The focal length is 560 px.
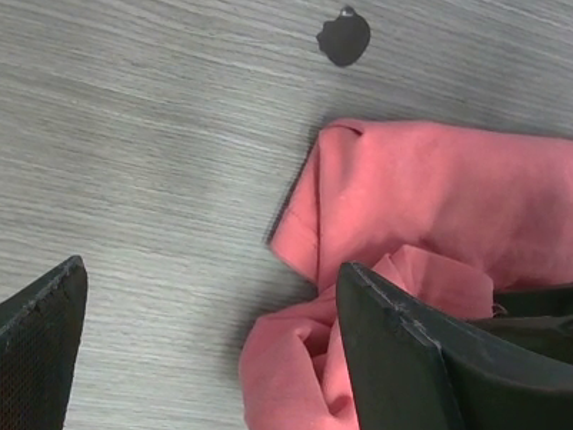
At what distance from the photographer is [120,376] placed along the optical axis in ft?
0.919

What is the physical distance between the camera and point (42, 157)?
0.819 ft

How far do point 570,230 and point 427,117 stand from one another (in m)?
0.094

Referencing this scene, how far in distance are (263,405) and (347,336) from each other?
0.417ft

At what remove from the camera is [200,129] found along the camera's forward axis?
27.1cm

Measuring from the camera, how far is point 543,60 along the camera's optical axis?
0.327 metres

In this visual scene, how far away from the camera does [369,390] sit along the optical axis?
0.121 metres

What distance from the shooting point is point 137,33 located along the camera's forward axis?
0.254 meters

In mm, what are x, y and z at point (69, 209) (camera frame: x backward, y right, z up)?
(-257, -103, 3)

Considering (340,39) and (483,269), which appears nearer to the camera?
(340,39)

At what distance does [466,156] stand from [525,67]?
78 millimetres

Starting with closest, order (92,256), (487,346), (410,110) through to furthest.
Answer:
1. (487,346)
2. (92,256)
3. (410,110)

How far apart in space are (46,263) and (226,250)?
88 millimetres

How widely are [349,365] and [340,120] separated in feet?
0.545

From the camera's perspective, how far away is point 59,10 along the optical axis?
0.241 metres

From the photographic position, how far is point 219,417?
0.991ft

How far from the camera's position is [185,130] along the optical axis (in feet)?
0.882

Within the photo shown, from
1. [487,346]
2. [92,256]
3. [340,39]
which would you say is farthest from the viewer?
[340,39]

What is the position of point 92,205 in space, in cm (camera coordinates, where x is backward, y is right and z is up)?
(-26.1, -9.3, 0.5)

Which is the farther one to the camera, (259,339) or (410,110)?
(410,110)

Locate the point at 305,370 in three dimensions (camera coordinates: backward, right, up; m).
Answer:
(-0.254, 0.008, -0.070)

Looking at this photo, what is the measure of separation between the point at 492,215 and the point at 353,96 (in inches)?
3.68
